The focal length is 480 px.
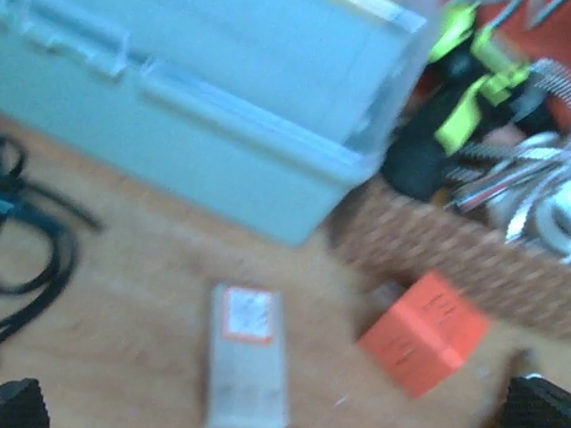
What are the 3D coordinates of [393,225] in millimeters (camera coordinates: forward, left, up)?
(377, -84, -9)

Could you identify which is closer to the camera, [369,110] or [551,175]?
[369,110]

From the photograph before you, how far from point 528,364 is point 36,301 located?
378 mm

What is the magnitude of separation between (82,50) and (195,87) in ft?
0.248

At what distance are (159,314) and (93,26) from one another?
19.2cm

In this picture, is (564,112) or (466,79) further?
(564,112)

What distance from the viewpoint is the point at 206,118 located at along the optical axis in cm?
32.0

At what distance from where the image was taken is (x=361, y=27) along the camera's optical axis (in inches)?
10.99

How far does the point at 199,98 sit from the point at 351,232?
6.48 inches

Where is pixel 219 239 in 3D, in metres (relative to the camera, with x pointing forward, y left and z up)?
(0.387, 0.054, -0.021)

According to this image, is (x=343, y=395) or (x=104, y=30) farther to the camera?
(x=343, y=395)

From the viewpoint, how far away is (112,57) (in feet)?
1.008

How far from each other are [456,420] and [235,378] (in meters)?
0.177

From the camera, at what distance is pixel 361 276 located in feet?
1.371

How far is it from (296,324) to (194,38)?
21.1cm

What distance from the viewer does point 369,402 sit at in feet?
1.098

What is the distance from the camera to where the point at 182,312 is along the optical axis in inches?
12.98

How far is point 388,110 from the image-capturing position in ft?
1.052

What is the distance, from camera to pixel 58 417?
0.837 feet

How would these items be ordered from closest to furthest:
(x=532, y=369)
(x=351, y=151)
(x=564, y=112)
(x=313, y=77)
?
(x=313, y=77) → (x=351, y=151) → (x=532, y=369) → (x=564, y=112)

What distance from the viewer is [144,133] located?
34.8 centimetres

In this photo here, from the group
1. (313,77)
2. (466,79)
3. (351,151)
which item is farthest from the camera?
(466,79)

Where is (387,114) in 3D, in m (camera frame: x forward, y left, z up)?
(0.322, -0.067, 0.065)
